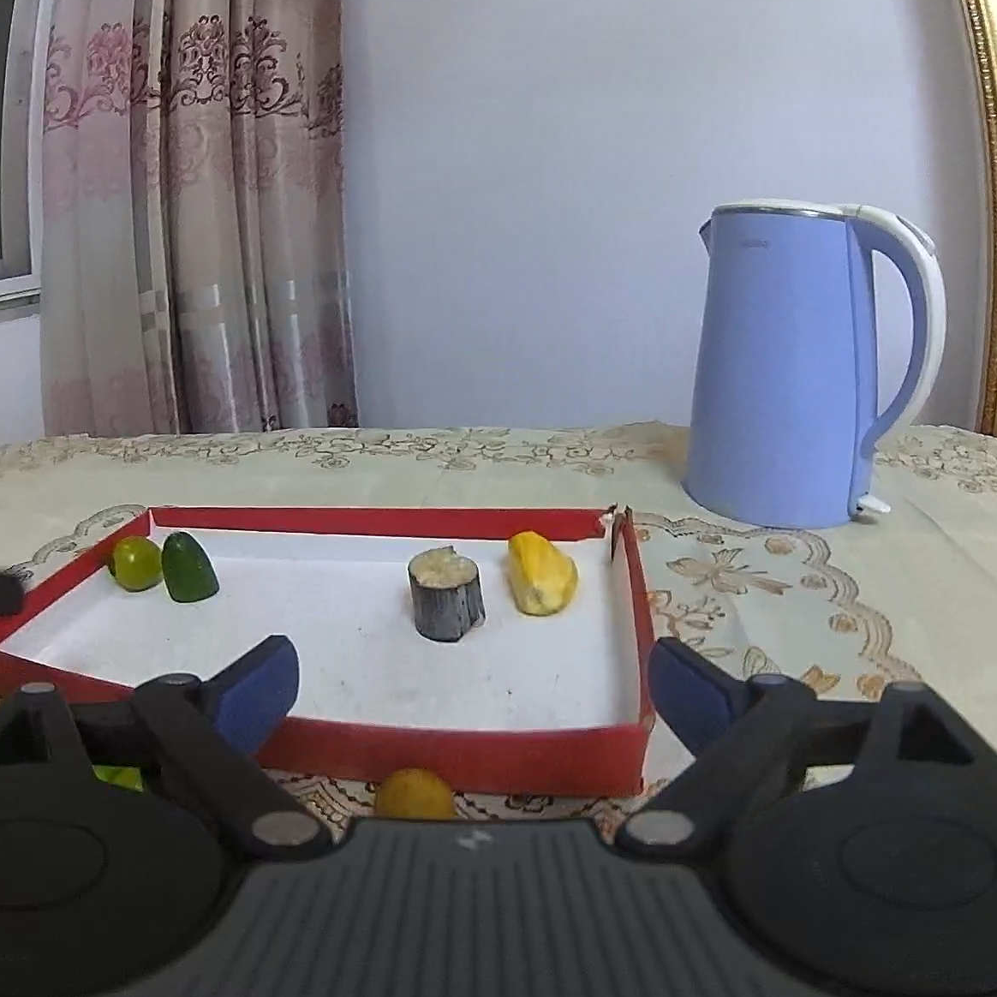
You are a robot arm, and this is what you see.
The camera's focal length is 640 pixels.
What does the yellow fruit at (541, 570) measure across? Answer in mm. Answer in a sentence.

The yellow fruit at (541, 570) is roughly 36 millimeters across.

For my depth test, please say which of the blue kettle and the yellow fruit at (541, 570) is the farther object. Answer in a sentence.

Of the blue kettle and the yellow fruit at (541, 570), the one sitting further away is the blue kettle.

